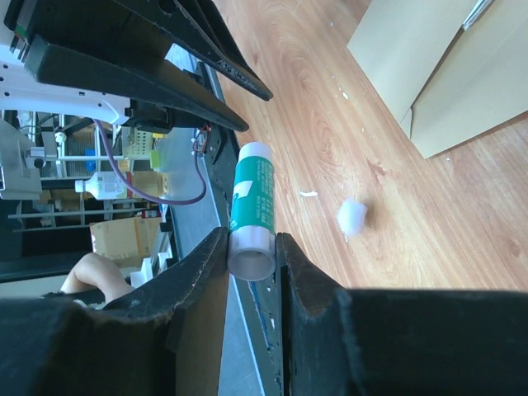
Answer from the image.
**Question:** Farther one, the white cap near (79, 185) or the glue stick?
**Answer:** The white cap

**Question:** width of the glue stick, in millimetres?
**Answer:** 18 mm

